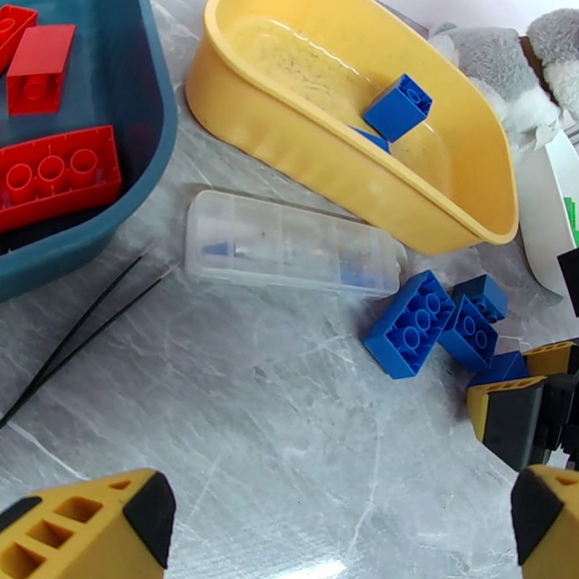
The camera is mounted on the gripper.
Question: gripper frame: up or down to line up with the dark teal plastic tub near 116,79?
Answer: up

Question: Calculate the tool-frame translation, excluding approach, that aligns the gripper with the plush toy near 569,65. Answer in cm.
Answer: right: 18.4 cm and up: 14.3 cm

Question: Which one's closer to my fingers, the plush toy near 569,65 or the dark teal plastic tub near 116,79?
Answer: the dark teal plastic tub

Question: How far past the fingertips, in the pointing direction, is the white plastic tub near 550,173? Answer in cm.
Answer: about 32.1 cm

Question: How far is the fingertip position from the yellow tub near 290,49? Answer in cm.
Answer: about 29.4 cm

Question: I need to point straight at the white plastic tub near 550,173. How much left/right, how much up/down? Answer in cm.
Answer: right: 21.3 cm and up: 3.4 cm

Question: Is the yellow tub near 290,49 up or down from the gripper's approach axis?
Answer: up

